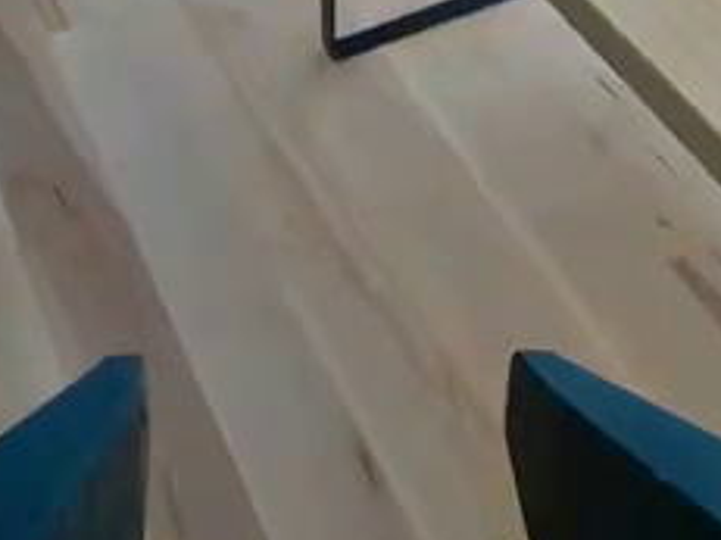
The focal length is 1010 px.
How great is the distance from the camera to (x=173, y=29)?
46.0 centimetres

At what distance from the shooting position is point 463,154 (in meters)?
0.420

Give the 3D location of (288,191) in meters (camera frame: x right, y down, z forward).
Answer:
(-0.030, -0.032, 0.407)

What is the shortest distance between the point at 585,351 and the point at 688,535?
0.300 meters

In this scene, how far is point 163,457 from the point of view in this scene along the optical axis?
341mm

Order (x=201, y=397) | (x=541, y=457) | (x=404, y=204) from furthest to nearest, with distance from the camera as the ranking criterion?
(x=404, y=204), (x=201, y=397), (x=541, y=457)

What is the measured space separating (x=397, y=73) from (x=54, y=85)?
15.3 centimetres

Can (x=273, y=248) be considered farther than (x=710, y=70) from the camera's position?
Yes

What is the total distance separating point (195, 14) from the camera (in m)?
0.466

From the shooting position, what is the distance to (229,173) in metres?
0.412

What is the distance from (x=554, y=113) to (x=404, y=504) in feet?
0.605

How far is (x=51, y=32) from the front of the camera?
457 millimetres

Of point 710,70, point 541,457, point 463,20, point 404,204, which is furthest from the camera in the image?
point 463,20

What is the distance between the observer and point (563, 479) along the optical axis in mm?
95

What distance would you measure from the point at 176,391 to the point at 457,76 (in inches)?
7.46

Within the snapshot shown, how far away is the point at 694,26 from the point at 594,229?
151 millimetres

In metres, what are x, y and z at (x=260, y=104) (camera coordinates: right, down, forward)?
(-0.044, -0.072, 0.434)

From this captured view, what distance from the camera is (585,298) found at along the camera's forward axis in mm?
382

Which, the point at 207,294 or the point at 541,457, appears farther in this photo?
the point at 207,294

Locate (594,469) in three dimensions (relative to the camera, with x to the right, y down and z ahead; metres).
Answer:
(0.019, 0.017, 0.088)

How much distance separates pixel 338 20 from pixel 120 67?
0.335ft

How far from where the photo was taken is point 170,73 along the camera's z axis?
443mm

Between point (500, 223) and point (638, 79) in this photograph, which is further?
point (500, 223)
